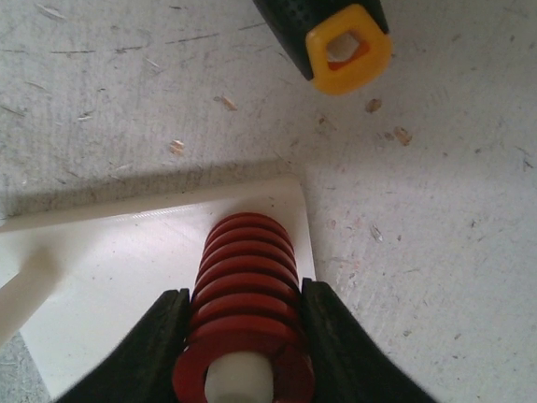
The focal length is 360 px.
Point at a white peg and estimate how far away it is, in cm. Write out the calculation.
Pixel: (238, 386)
Opposite edges: (206, 377), (273, 377)
Apparent size = 273 − 206 = 67 px
Real size ≈ 1.3 cm
Depth = focal length × real size / apparent size = 360 × 1.3 / 67 = 7.0 cm
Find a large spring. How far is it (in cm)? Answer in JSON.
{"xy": [246, 263], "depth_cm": 9.2}
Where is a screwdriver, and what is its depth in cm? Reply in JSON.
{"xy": [313, 1], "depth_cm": 8.7}
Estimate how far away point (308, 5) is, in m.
0.087
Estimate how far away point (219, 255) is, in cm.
10.0
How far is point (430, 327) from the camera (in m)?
0.146
